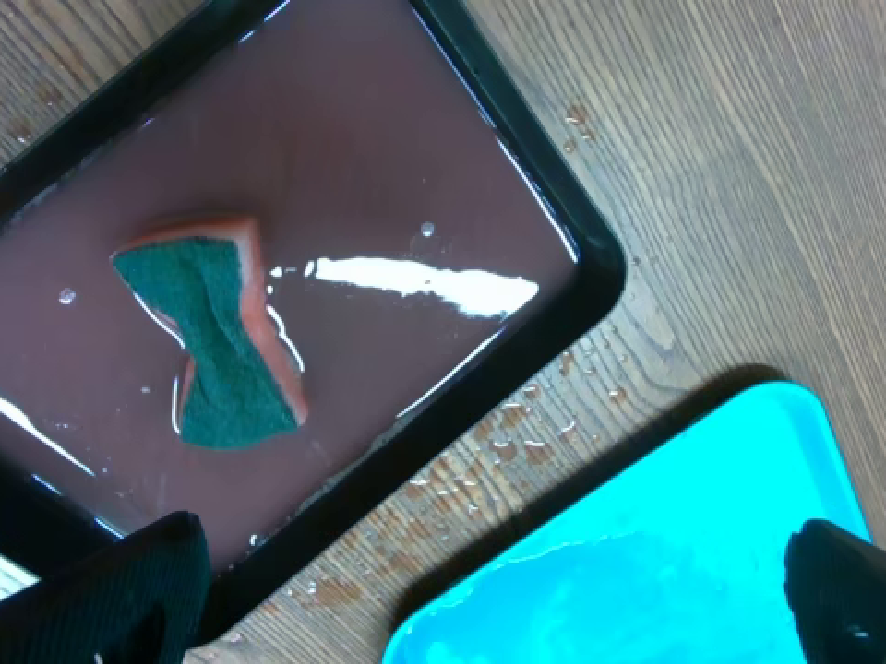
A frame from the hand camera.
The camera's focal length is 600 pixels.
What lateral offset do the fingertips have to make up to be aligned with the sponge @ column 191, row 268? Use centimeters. left 11.5 centimeters
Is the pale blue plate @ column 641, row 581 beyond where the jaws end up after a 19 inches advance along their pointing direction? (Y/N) N
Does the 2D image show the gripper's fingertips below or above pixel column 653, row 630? above
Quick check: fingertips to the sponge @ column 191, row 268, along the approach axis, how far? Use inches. around 5.6 inches
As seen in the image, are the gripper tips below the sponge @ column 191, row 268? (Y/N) Y
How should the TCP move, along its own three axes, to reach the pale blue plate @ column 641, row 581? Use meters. right 0.091 meters, down 0.235 meters and forward 0.200 meters
